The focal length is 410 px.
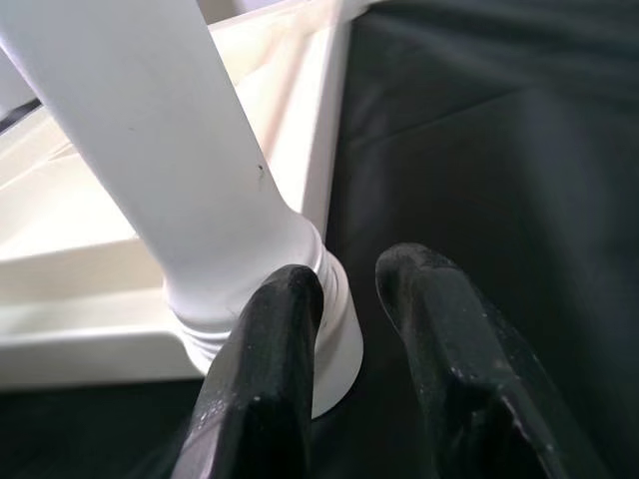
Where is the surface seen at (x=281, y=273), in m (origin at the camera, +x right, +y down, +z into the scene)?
(-0.008, 0.008, 0.086)

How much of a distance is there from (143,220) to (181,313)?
0.027 m

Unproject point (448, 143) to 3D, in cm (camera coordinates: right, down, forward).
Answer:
(7.8, -5.5, 24.7)

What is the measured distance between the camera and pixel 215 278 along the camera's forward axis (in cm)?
9.8

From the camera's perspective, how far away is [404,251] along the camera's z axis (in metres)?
0.094

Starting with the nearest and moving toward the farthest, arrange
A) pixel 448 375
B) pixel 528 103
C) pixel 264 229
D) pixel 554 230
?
pixel 448 375 < pixel 264 229 < pixel 554 230 < pixel 528 103

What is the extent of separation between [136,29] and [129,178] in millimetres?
28

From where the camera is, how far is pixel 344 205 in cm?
21.3

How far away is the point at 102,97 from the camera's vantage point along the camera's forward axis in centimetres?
7.5

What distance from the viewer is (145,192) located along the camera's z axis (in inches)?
3.31

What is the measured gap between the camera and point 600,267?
158mm

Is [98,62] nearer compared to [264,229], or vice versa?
[98,62]

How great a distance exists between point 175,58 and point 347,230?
0.131 m

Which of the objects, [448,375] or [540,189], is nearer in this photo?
[448,375]

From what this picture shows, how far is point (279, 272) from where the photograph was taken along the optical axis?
0.284 ft

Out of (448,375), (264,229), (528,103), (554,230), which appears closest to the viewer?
(448,375)

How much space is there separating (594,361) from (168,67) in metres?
0.146

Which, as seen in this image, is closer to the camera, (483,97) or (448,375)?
(448,375)

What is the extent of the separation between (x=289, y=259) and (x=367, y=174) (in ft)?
0.453

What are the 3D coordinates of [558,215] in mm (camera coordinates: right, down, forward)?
(108, -9, 184)

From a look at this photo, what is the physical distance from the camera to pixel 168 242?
0.301 ft

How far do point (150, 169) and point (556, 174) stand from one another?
0.662 feet

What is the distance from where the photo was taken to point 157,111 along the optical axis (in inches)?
3.06
